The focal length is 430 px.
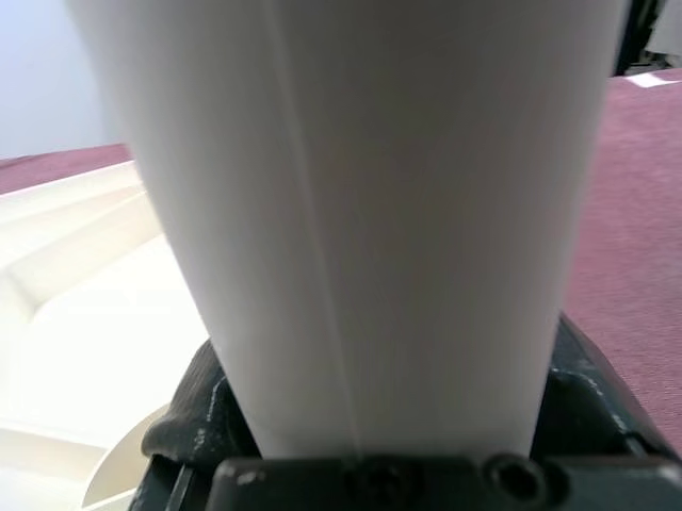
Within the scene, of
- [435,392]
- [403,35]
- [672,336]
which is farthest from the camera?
[672,336]

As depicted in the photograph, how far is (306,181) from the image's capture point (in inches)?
1.95

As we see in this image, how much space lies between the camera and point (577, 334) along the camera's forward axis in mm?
75

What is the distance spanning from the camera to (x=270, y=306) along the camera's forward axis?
6.0 centimetres

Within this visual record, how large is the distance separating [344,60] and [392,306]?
0.030 metres

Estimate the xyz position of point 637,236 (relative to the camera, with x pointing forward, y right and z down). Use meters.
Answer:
(0.306, 0.212, -0.010)

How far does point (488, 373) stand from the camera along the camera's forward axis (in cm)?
6.3

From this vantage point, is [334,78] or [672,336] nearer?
[334,78]

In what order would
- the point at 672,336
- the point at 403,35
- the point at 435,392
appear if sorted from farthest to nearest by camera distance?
the point at 672,336 > the point at 435,392 > the point at 403,35

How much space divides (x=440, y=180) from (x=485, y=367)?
0.031 meters

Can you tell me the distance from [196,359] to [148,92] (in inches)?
1.89

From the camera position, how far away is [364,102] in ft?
0.147

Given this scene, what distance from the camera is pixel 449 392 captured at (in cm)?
6.4

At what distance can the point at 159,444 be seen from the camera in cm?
6.5

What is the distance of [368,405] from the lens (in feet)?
0.217

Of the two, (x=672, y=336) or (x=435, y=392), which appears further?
(x=672, y=336)

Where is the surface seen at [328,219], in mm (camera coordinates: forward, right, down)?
(51, -2, -4)

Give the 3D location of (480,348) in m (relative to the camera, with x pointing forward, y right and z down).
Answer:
(0.061, 0.020, 0.014)

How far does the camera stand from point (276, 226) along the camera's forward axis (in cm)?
5.3

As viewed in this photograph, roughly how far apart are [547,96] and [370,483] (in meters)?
0.053

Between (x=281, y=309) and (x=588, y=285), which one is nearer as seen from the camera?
(x=281, y=309)

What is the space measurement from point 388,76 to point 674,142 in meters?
0.504
